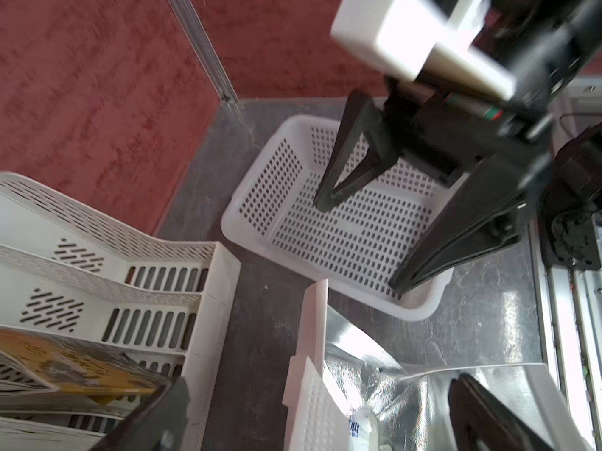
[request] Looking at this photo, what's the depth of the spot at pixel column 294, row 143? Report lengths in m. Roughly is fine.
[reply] 0.56 m.
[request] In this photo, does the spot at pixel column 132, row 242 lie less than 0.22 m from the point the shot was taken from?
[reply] No.
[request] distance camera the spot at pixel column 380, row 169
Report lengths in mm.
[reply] 223 mm.
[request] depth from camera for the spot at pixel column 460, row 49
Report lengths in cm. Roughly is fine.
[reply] 11 cm.
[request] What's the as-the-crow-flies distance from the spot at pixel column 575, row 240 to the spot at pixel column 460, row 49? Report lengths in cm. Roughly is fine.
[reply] 47 cm.
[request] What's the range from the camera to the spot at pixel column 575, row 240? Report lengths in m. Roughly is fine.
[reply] 0.41 m.
